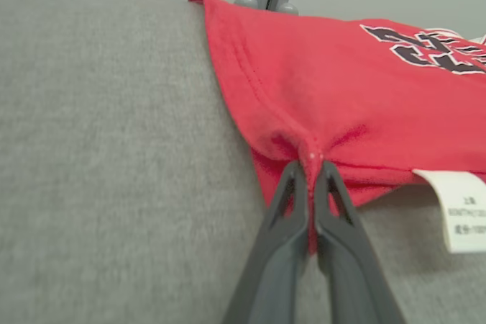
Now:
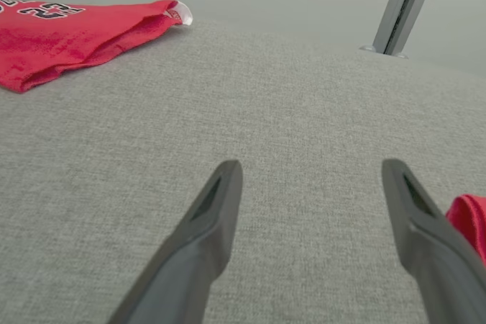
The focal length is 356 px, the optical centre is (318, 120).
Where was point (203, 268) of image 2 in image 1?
on the gripper
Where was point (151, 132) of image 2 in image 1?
out of view
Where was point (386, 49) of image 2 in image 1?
[269, 0]
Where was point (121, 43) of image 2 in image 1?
out of view
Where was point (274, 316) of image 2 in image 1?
out of view
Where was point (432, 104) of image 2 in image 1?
hidden
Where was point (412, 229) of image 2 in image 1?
on the gripper
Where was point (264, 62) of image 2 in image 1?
[22, 61]
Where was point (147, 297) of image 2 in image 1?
on the gripper
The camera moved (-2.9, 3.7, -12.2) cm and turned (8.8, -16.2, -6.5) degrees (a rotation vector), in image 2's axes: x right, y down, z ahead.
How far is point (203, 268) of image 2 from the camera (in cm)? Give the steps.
Match in image 1: it moves with the camera, so can't triangulate
Depth by eye ≈ 7.4 cm
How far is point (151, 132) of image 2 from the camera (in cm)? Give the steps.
Match in image 1: out of view, so can't triangulate
Depth by eye ≈ 19.2 cm
